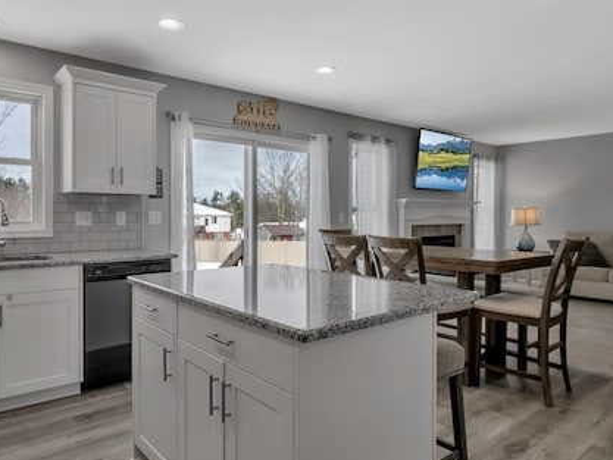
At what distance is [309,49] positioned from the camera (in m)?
3.46

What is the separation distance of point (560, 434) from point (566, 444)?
120 millimetres

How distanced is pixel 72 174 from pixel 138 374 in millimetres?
1776

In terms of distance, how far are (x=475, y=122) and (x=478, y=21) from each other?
3415mm

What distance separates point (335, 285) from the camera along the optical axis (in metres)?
1.90

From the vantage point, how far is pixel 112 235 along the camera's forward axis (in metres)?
3.67

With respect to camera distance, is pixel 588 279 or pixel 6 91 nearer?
pixel 6 91

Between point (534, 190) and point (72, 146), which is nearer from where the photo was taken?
point (72, 146)

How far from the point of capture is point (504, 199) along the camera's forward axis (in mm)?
8257

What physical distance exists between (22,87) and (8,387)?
2.07 metres

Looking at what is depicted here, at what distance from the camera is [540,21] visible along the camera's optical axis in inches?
120

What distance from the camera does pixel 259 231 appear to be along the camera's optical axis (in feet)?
15.5

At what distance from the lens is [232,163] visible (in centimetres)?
457

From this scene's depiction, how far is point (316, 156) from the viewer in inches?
202

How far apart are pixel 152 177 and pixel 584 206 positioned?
21.8 feet

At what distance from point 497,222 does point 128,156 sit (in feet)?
22.0

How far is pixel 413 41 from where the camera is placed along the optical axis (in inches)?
132

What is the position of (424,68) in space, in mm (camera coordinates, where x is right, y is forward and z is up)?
(976, 3962, 1357)

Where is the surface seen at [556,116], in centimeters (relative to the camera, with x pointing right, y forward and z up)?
(307, 594, 140)

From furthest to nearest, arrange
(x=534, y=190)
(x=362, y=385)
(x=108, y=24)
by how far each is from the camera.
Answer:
(x=534, y=190) > (x=108, y=24) > (x=362, y=385)

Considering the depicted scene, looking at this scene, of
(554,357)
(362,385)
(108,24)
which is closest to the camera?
(362,385)

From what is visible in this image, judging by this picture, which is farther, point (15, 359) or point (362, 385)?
point (15, 359)

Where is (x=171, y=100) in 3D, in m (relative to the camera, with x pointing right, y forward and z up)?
(-1.21, 4.04, 1.15)
